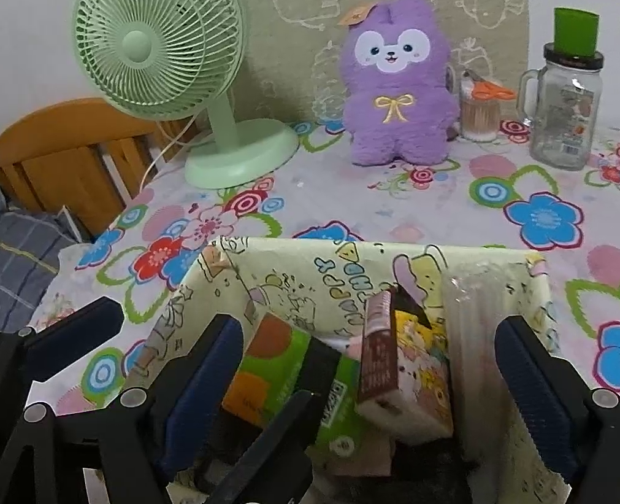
### distance from camera to the spot at column 186, row 376? Use m.
approximately 0.089m

### Find the real distance, not the image one, between the spot at column 186, row 376 and the spot at column 616, row 289. Use m.
approximately 0.317m

### I need to know: is the spot at column 129, row 144 over 2m from the camera? Return a boolean.
false

### Distance, the spot at column 140, row 232 to the spot at column 129, row 144? Use m.
approximately 0.342m

